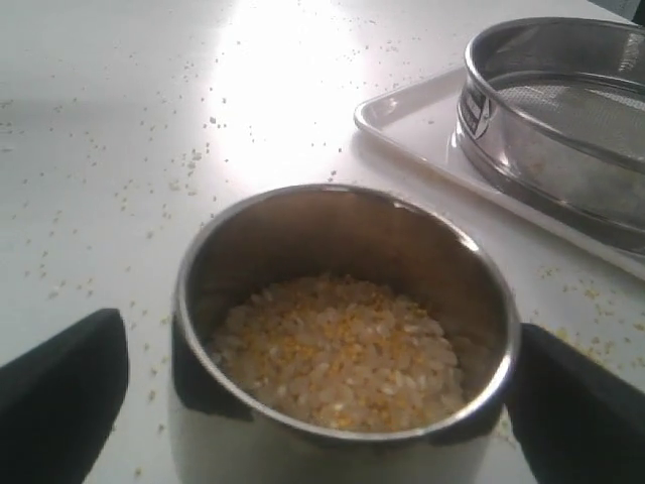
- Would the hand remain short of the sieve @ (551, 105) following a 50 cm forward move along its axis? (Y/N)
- N
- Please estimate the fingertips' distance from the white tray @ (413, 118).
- 26 cm
